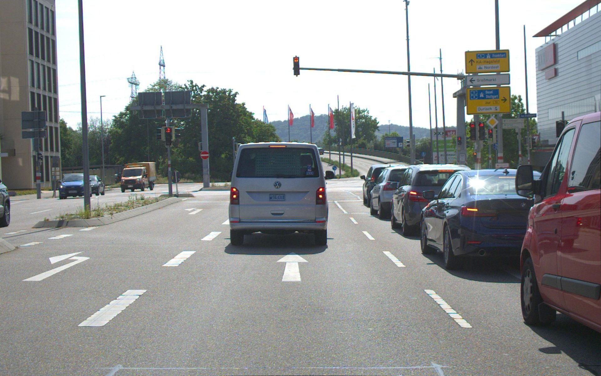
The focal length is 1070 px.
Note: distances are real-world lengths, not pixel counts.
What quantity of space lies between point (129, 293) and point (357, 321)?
133 inches

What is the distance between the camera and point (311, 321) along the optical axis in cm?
1047

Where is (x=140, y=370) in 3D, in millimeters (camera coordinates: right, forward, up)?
(-1181, 8021, -1382)

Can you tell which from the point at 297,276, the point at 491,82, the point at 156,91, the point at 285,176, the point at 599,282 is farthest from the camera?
the point at 156,91

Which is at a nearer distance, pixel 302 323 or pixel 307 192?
pixel 302 323

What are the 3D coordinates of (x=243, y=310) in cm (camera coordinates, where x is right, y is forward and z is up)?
(-57, 1119, -131)

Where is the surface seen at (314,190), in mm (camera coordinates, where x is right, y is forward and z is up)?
(290, 19561, -113)

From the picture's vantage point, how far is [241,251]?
19288mm

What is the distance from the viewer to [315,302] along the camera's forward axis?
11786 mm

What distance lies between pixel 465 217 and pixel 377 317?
461 cm

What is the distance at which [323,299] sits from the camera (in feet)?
39.7

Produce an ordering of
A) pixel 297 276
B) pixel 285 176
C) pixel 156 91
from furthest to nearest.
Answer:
1. pixel 156 91
2. pixel 285 176
3. pixel 297 276

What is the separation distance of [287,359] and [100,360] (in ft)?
4.75

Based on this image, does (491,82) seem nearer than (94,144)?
No

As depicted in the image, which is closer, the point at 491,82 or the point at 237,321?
the point at 237,321

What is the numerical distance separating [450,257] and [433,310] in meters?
4.71

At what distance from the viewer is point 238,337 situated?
9571mm

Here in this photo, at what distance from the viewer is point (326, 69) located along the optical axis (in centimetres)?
4832

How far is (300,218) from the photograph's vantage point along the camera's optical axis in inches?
769

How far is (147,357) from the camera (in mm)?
8642

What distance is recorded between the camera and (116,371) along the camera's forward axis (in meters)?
7.86

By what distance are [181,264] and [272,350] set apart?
7601 millimetres

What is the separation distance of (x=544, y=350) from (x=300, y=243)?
40.2 ft
